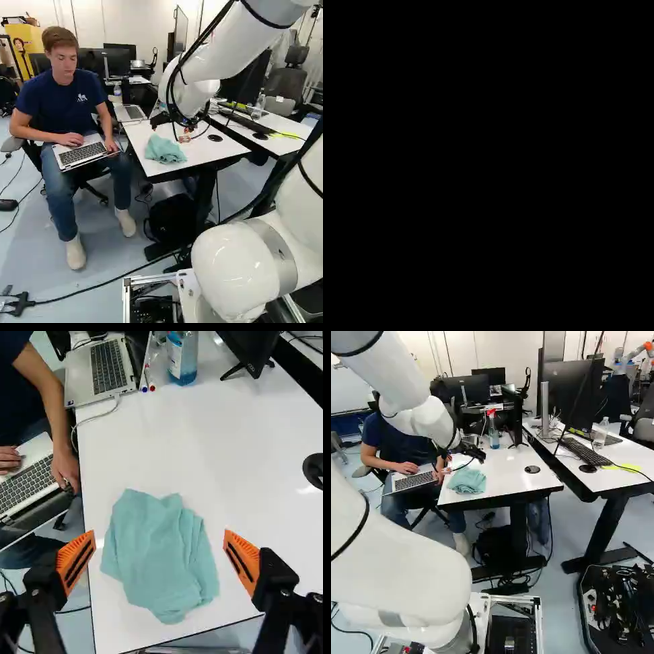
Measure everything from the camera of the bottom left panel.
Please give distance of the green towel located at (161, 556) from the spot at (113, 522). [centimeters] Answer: 9.9 cm
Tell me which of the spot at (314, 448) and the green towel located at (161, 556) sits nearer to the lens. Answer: the green towel located at (161, 556)
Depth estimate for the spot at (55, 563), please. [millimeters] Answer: 112 mm
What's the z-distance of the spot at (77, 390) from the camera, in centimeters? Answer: 49.0 cm
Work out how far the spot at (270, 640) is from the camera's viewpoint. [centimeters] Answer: 7.6 cm
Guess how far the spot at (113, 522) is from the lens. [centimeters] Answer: 27.3 cm
